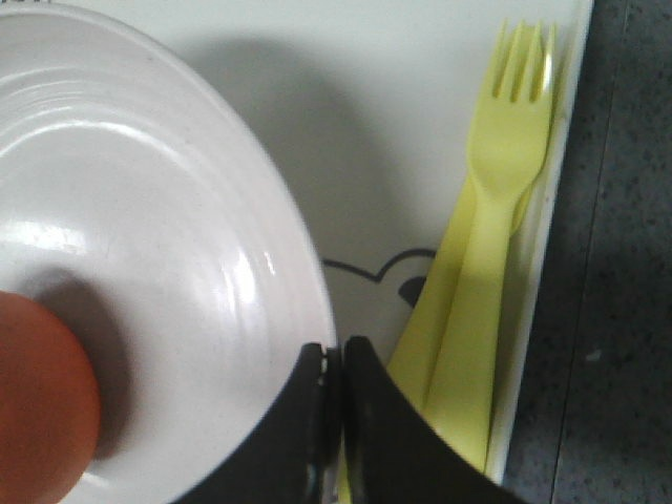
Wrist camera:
Along the camera's viewing axis, the spot at column 600, row 114 is 179 millimetres out.
The distance from the camera to the spot at column 470, row 340 comes out to 169 millimetres.
The spot at column 435, row 458 and the yellow fork at column 495, row 251 differ in depth, and the closer of them is the spot at column 435, row 458.
Looking at the spot at column 174, row 317 and the spot at column 290, row 427, the camera sits closer to the spot at column 290, row 427.
